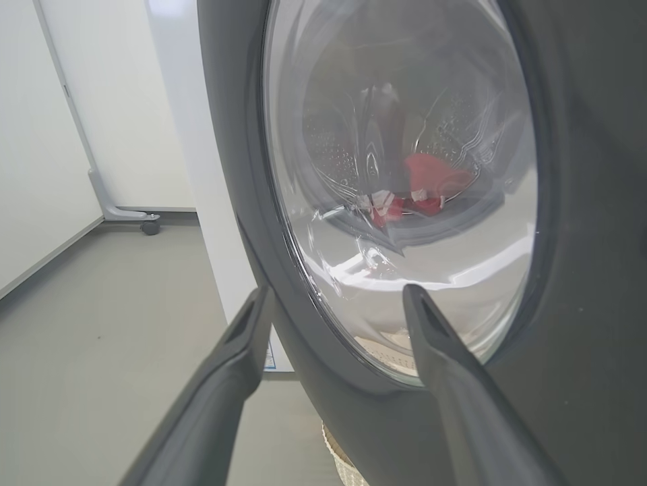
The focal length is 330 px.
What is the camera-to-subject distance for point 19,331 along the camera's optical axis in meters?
0.708

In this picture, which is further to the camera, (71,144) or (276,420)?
(71,144)

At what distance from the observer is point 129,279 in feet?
2.805

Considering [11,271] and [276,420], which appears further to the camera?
[11,271]

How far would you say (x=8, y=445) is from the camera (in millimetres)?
494

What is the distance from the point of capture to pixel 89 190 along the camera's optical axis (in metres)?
1.059

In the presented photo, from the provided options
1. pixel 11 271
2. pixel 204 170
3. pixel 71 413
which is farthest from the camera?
pixel 11 271

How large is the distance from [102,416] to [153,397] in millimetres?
77

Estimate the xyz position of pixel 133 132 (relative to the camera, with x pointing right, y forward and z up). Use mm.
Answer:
(-542, 937, 314)

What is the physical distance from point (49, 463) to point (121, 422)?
101 millimetres

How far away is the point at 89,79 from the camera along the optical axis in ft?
2.823

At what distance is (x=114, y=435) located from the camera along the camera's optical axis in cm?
50.9

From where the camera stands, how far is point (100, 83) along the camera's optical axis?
86.3 centimetres

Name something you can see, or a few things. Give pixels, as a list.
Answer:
- door (608, 237)

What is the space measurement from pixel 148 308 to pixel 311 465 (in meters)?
0.509

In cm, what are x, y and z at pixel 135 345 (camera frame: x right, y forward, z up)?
(-37.3, 66.4, -20.5)

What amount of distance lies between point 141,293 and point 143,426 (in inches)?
14.43

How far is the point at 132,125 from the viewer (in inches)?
36.38
